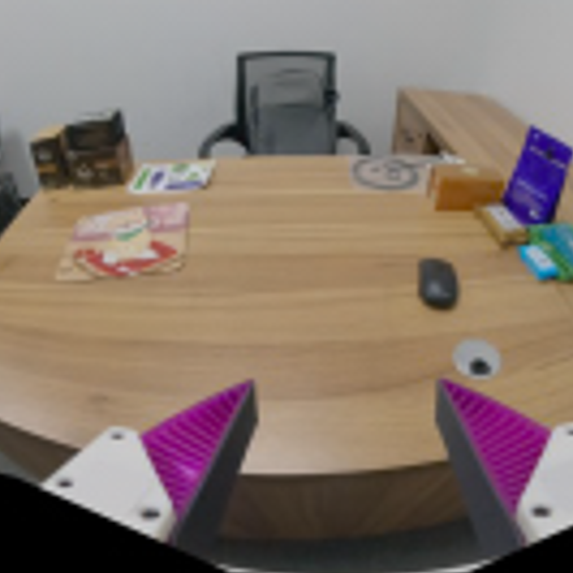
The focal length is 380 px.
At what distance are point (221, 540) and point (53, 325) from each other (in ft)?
2.73

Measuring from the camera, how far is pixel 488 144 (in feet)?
3.18

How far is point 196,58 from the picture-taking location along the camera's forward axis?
1.65 meters

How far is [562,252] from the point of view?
0.56 meters

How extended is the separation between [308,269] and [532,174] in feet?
1.65

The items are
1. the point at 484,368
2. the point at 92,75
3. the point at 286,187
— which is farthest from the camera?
the point at 92,75

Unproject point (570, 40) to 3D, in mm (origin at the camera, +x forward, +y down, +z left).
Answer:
(769, -803, -913)

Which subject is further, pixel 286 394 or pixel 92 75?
pixel 92 75

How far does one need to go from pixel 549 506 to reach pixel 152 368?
1.576 ft

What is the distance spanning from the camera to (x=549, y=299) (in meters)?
0.52

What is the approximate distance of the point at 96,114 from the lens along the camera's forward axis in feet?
2.42

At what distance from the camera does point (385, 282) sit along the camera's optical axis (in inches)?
22.69

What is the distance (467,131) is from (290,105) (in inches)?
26.55

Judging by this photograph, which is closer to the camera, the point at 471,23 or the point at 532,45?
the point at 532,45

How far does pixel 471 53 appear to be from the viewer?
1.50 meters

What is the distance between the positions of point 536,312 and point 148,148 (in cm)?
211.6

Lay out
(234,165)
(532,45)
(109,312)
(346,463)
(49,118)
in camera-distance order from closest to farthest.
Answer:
(346,463), (109,312), (234,165), (532,45), (49,118)

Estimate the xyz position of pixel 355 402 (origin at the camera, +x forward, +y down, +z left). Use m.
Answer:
(0.431, 0.140, -0.078)

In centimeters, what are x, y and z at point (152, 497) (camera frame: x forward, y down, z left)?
(7.9, 5.3, 3.6)

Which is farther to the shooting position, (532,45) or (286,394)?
(532,45)

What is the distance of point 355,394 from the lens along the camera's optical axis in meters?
0.44

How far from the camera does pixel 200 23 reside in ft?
4.99

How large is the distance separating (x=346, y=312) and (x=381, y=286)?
7.7 cm
